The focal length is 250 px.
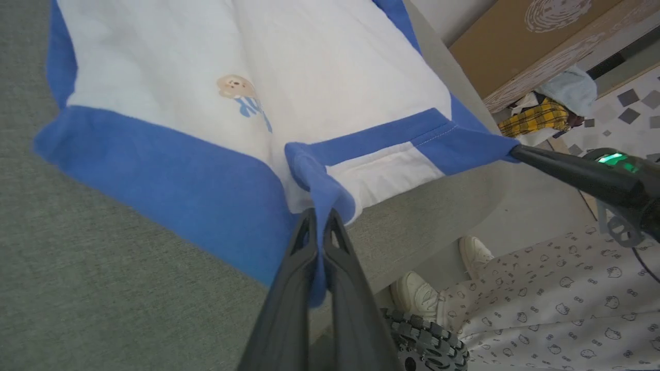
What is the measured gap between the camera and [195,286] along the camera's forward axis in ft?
0.521

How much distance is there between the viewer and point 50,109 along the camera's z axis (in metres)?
0.140

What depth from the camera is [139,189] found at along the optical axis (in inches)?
5.15

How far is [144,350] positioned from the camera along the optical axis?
0.139 metres

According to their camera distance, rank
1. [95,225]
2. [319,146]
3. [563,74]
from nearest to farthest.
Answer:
[95,225] < [319,146] < [563,74]

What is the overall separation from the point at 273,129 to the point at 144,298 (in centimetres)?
13.8

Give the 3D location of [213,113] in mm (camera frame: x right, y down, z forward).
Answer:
(-74, -42, 160)

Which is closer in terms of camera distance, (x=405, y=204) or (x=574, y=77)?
(x=405, y=204)

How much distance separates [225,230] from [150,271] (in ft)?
0.190

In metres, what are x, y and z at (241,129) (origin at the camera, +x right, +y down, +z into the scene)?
(-0.057, -0.033, 0.165)

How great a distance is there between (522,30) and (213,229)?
1.101 meters

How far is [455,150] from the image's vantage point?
217 millimetres

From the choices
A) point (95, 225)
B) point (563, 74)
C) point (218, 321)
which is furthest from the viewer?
point (563, 74)

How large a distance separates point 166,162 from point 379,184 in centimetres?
15.8

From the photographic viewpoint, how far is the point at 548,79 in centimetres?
120.4

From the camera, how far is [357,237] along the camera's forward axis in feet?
0.766

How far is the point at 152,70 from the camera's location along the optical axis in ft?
0.500

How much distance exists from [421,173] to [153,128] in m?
0.205

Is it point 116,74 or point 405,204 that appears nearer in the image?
point 116,74

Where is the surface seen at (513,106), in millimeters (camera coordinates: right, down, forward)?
(1011, -400, 1381)

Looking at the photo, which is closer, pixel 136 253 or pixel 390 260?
pixel 136 253

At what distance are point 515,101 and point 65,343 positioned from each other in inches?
69.08

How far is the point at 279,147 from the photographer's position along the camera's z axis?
0.644 ft
